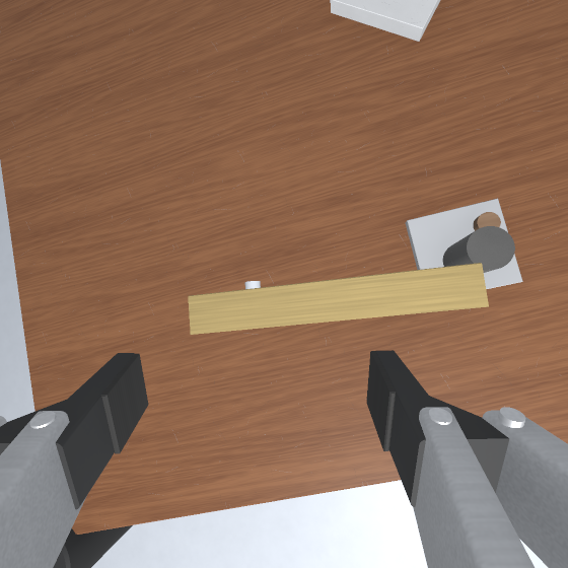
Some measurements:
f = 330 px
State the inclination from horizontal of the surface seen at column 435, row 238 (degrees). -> 0
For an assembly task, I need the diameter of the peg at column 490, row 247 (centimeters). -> 3.6
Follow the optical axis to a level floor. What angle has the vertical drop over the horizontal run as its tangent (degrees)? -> 79
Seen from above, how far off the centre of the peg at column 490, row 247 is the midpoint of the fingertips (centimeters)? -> 16.6
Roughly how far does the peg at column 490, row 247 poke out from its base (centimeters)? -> 6.5
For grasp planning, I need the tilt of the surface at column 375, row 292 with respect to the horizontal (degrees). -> 0
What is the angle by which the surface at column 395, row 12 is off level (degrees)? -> 1
